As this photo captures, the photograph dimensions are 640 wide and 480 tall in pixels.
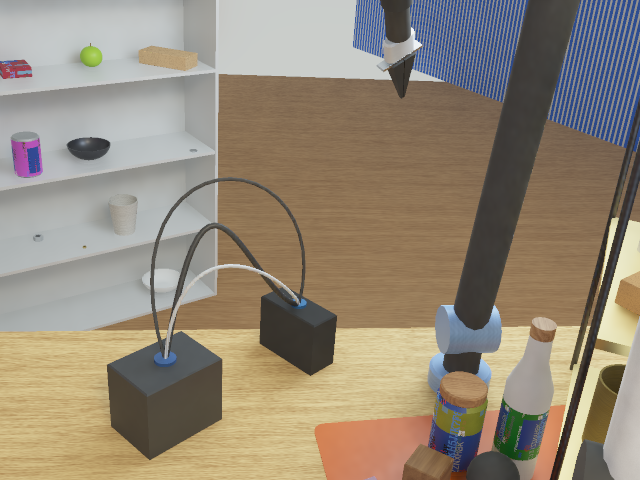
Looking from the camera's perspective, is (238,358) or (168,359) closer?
(168,359)

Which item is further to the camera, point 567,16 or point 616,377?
point 616,377

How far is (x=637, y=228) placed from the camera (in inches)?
43.43

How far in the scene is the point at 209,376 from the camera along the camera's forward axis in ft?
3.409

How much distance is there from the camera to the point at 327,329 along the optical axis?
1184 millimetres

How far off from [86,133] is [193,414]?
4.962 ft

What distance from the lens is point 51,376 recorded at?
1156 millimetres

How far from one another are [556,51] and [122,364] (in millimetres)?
665

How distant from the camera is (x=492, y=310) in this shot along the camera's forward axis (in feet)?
3.702

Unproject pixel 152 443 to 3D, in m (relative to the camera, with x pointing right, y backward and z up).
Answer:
(-0.218, -1.003, -0.265)

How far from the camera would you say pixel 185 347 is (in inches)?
41.75

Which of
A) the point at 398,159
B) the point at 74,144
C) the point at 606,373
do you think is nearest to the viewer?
the point at 606,373

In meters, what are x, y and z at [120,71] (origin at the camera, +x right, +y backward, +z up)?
(-0.565, -2.184, 0.477)

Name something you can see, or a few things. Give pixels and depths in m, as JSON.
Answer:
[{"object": "jar", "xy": [459, 418], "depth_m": 0.982}]

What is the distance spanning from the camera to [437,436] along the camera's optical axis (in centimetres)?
101.3

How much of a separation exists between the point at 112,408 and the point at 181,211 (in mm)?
1579

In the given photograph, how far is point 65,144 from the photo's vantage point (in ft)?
7.602

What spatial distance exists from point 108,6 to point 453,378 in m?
1.680
